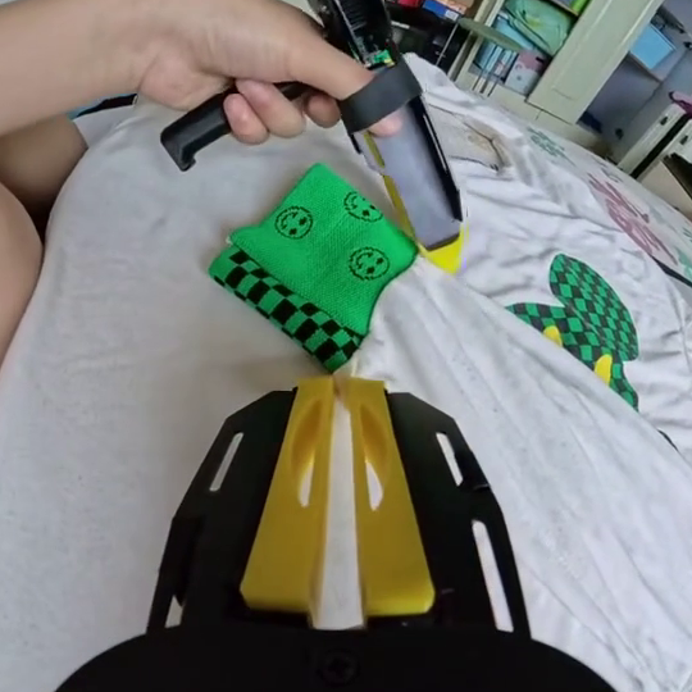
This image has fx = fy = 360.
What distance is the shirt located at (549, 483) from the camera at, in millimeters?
257 millimeters
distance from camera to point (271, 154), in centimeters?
38.0 centimeters
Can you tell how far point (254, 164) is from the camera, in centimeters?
36.4 centimeters
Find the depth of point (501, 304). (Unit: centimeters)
37.0 centimeters
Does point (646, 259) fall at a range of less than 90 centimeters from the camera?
Yes
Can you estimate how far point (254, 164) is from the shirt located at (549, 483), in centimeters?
42.3 centimeters
